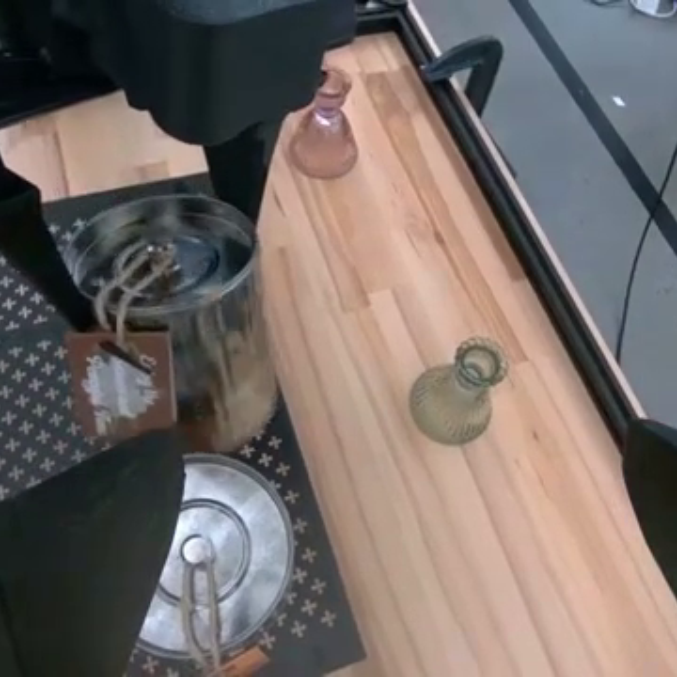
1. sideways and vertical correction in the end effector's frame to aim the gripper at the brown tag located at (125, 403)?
left 9.6 centimetres / down 4.6 centimetres
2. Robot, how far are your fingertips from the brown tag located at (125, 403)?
15.2 centimetres
